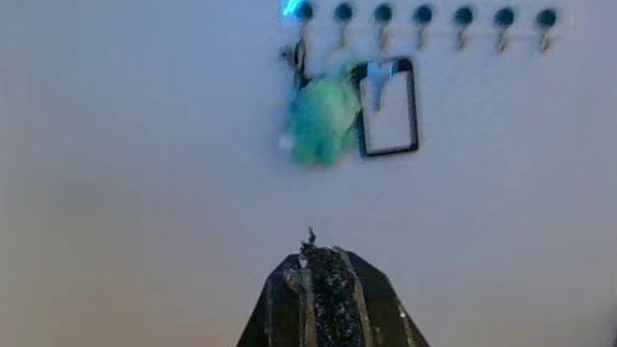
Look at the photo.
1. Determine the physical width of the soft teal plush charm at (324, 109).
Maybe 6.3 centimetres.
2. Please report the distance between the lens and the soft teal plush charm at (324, 109).
About 47.2 centimetres from the camera.
